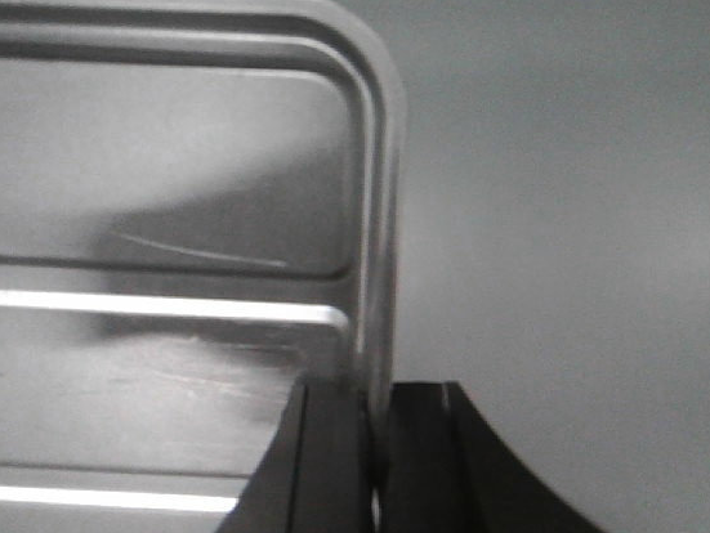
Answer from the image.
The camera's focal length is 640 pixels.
**I'd like to know the distance between the spot at pixel column 99, row 413 and the spot at pixel column 401, row 398.
Options: 2.9 inches | 1.3 inches | 0.6 inches | 6.2 inches**
2.9 inches

**Which of the spot at pixel column 99, row 413 or the spot at pixel column 382, row 465 is the shorter distance from the camera?
Options: the spot at pixel column 99, row 413 | the spot at pixel column 382, row 465**
the spot at pixel column 382, row 465

**So how far is the spot at pixel column 387, row 162 from the spot at pixel column 464, row 518?
Options: 1.3 inches | 2.6 inches**
2.6 inches

**What's the straight distance from the spot at pixel column 84, row 70 over to the spot at pixel column 235, row 228?
Options: 1.6 inches | 2.5 inches | 1.1 inches | 0.7 inches**
1.6 inches

**The spot at pixel column 464, row 518 is how far from the camera?
Options: 9.7 inches | 5.5 inches | 3.1 inches | 17.1 inches**
3.1 inches

**Give me the range from the camera to the spot at pixel column 84, row 70.
Options: 4.9 inches | 17.0 inches | 9.1 inches**
4.9 inches

